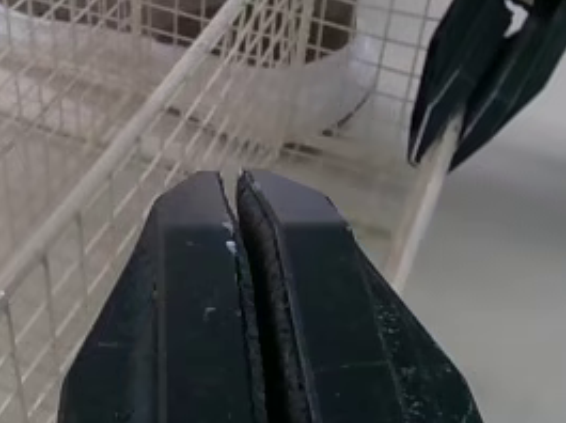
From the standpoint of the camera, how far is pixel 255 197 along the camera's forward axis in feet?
0.280

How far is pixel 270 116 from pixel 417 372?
0.303 meters

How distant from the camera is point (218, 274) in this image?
0.071 m

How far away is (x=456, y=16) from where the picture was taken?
0.242 m

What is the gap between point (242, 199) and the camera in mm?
89

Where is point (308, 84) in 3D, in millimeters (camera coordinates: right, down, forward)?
(11, -56, 372)

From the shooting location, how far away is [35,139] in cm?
38.1

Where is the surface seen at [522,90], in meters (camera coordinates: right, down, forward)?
(0.066, -0.034, 0.245)

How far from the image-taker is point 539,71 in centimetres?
24.5

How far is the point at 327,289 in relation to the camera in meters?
0.071

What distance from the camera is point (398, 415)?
0.208ft

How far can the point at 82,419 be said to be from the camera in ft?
0.204

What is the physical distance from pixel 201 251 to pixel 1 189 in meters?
0.308

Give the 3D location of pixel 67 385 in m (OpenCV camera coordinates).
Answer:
(-0.017, 0.014, 0.066)
